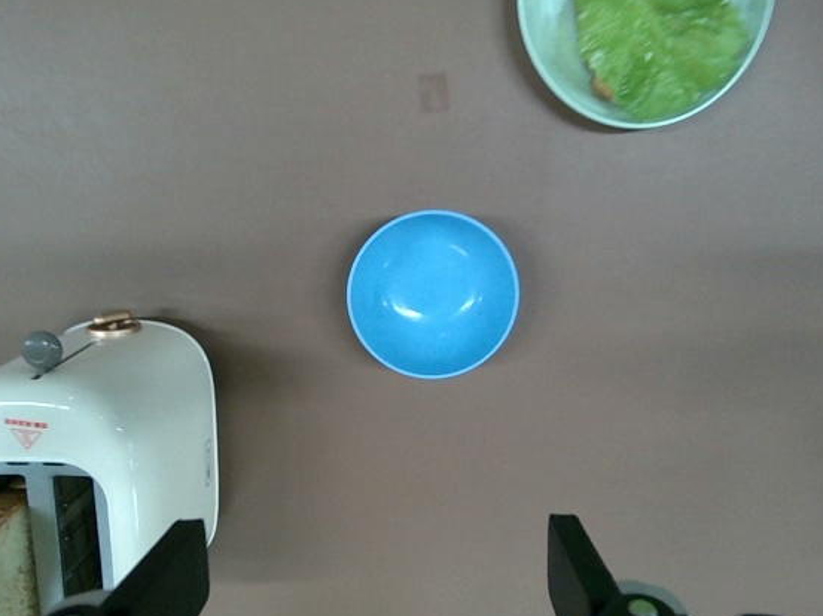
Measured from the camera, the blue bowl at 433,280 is 0.492 m away.
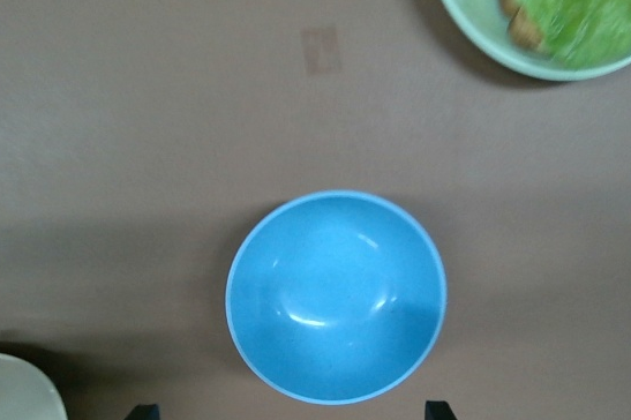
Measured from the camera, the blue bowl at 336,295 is 0.316 m away.
